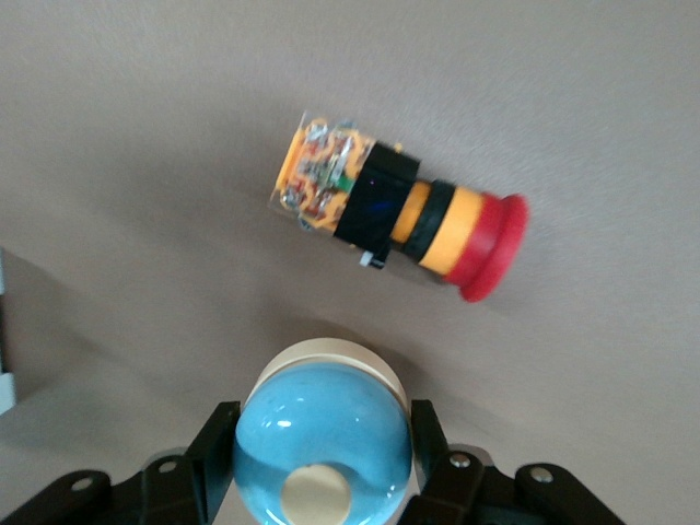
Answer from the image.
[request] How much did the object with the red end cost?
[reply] I can't tell its price from the photo.
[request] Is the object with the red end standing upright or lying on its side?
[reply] It is lying on its side.
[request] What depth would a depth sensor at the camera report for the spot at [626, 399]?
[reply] About 16.7 cm.
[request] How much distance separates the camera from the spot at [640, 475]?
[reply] It's 17.3 cm away.
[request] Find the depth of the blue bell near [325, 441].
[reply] Approximately 12.4 cm.
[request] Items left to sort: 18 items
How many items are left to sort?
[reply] There are 18 items left to sort.
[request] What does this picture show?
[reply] A blue dome-shaped object with a cream base and button sits between two black gripper fingers, near a red, yellow and black cylindrical part with a clear end on a plain grey surface.
